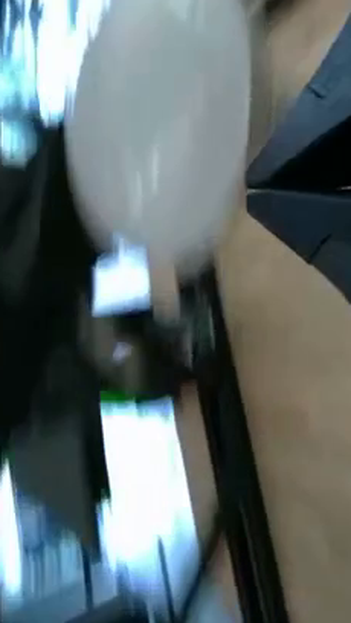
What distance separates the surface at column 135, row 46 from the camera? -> Roughly 14.3 cm.
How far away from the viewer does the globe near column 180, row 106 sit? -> 13.4 cm.
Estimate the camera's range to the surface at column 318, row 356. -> It's 53.1 cm away.
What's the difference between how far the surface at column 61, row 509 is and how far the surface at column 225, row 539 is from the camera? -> My estimate is 37.2 cm.
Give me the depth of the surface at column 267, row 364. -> About 60.4 cm.
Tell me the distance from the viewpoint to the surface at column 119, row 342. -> Estimated at 23.1 cm.
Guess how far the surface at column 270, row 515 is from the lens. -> Roughly 64.7 cm from the viewpoint.
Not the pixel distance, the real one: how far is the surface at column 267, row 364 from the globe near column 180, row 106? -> Roughly 49.7 cm in a straight line.
